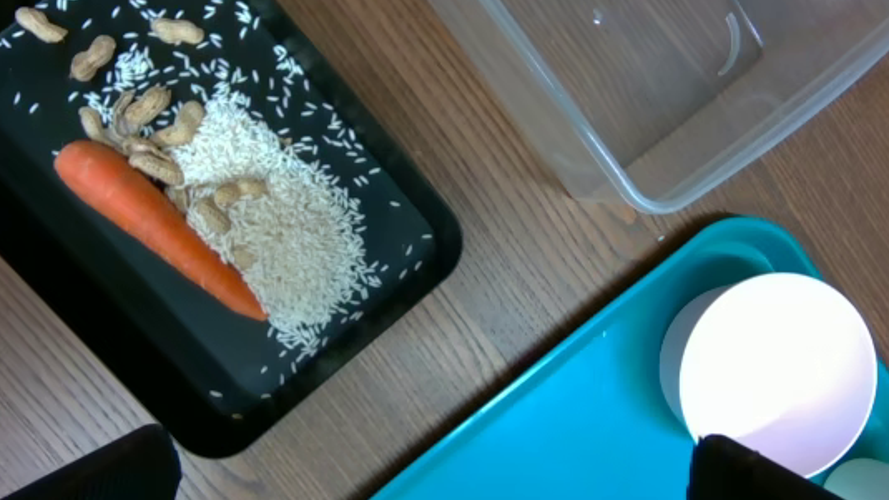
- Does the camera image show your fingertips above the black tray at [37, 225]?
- no
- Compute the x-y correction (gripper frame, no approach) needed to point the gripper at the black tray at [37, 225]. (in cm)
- left by 22.2 cm, then down by 3.9 cm
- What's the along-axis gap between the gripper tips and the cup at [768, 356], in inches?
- 8.0 in
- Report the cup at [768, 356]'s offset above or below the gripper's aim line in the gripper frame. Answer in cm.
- down by 12.5 cm
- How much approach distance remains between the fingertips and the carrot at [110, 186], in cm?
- 19.8 cm
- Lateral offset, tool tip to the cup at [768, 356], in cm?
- right by 20.7 cm
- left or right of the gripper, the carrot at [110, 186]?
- left
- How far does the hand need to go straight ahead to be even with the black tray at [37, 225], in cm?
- 20.6 cm
